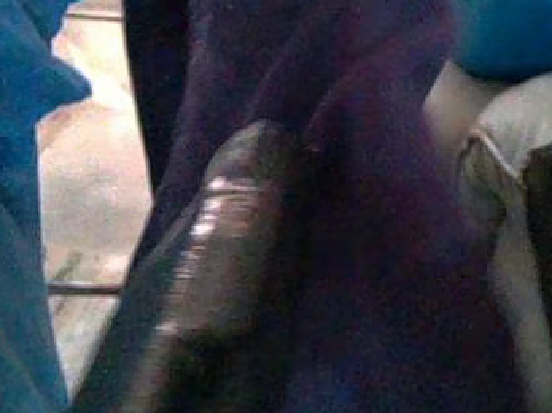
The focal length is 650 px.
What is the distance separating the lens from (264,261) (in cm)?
6.7

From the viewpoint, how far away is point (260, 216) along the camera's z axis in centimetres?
7.0

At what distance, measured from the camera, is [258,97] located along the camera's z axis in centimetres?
10.9

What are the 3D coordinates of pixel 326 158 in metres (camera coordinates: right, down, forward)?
(0.007, -0.007, 0.092)

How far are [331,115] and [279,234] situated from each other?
3.2 centimetres

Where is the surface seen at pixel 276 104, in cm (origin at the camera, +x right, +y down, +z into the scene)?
(0.0, -1.7, 10.6)

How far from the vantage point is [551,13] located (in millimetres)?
502

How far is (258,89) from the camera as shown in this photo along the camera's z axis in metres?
0.11

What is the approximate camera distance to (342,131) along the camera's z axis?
95 mm

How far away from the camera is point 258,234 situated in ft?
0.22

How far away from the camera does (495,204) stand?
1.533 ft
